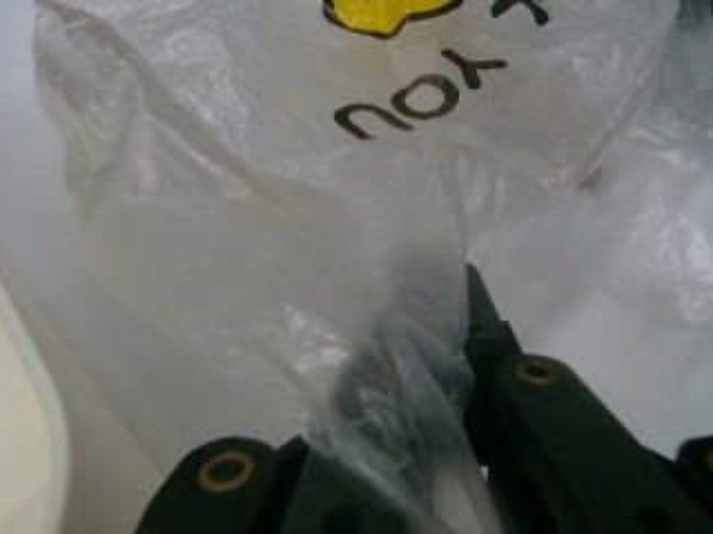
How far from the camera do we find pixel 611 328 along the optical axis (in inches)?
7.57

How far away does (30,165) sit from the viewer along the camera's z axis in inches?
9.15

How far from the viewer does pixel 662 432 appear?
168mm

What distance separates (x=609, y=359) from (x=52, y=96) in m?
0.288

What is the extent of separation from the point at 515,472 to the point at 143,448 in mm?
138

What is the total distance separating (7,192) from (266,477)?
0.229 meters

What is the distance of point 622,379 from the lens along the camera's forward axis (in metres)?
0.180

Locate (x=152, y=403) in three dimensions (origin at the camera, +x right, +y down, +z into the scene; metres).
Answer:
(-0.071, 0.048, 0.172)

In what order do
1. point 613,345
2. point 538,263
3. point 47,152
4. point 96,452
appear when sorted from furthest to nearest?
point 47,152 → point 538,263 → point 613,345 → point 96,452

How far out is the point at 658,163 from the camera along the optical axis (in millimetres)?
240

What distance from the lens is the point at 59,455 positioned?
0.528ft

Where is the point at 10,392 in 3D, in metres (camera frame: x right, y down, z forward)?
(-0.120, 0.044, 0.172)

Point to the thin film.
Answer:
(272, 223)

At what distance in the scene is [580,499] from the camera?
0.159 feet

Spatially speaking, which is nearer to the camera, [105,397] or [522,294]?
[105,397]

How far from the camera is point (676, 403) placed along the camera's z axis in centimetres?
17.4

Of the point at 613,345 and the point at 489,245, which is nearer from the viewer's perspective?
the point at 613,345

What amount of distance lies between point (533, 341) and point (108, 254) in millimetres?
175
